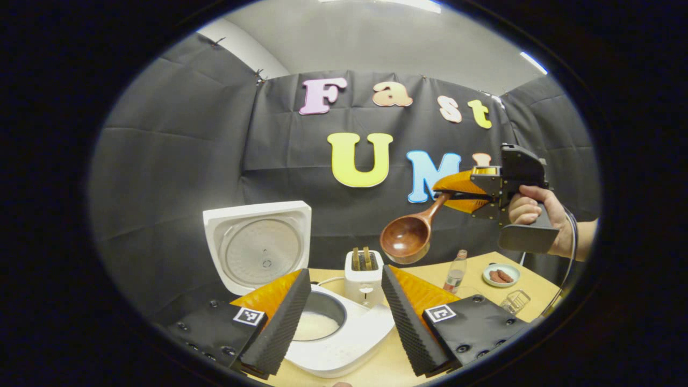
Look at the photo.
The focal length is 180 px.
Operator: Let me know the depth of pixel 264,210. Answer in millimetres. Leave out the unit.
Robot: 312
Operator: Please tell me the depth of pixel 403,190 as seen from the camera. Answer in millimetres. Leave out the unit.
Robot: 894
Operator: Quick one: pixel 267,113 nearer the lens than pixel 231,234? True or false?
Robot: False.
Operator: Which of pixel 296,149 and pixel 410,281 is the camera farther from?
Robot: pixel 296,149
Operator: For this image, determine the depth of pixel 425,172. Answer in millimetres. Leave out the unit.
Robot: 881
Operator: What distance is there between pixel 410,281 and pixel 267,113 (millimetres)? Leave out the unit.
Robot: 1157
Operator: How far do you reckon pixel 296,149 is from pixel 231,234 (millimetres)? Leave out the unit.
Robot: 730
